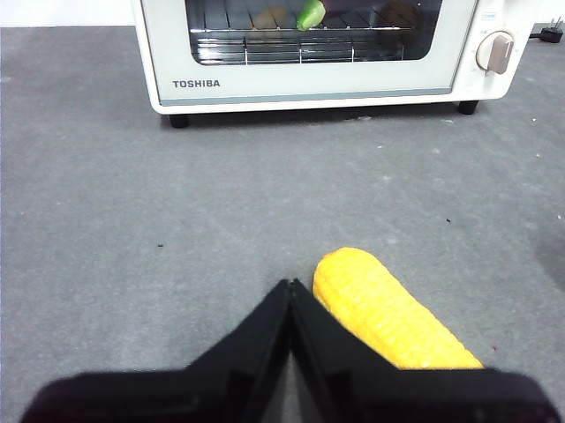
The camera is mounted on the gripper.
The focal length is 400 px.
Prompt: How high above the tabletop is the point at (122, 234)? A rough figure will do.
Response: 0 cm

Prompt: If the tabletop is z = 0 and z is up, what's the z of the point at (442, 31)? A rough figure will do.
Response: 9 cm

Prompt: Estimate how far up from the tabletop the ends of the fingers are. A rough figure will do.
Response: 10 cm

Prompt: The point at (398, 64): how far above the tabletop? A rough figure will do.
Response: 7 cm

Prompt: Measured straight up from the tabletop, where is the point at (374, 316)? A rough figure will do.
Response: 4 cm

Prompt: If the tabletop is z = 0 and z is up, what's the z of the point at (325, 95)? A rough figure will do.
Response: 4 cm

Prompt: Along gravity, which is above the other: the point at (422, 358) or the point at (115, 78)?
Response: The point at (422, 358)

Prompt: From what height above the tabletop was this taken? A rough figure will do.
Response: 21 cm

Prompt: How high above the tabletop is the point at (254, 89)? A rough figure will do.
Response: 5 cm

